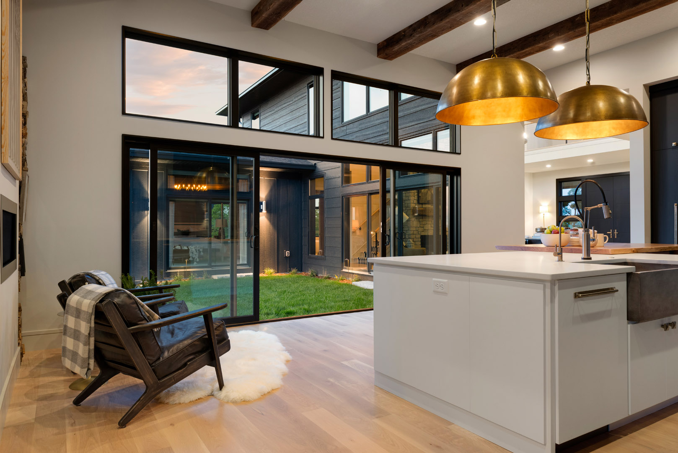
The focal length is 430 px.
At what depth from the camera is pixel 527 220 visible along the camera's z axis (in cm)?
1384

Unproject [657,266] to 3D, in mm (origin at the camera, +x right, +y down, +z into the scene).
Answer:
(1913, 240, 2582)

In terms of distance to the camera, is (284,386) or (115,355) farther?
(284,386)

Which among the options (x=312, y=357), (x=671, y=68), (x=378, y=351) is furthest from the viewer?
(x=671, y=68)

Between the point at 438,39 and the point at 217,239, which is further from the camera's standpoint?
the point at 438,39

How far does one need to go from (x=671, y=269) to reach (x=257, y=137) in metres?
3.77

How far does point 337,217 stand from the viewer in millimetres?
9844

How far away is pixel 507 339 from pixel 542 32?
178 inches

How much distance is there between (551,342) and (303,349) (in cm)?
229

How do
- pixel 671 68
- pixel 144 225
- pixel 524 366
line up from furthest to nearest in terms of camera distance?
pixel 671 68 > pixel 144 225 > pixel 524 366

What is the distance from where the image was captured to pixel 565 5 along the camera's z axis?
4.56m

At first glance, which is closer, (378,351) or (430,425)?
(430,425)

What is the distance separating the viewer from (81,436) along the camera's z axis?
2170mm

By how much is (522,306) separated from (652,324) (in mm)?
856

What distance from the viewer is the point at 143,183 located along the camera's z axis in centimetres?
417

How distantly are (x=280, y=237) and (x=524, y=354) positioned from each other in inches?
347

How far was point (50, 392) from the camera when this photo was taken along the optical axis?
109 inches

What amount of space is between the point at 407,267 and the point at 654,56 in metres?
5.03

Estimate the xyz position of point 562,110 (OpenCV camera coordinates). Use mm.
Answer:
(1375, -714, 2650)

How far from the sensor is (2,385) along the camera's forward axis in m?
2.35

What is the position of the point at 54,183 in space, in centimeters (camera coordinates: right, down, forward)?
(-246, -38, 372)

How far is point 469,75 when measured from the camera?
2.10m

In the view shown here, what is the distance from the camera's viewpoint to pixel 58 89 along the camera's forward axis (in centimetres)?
377
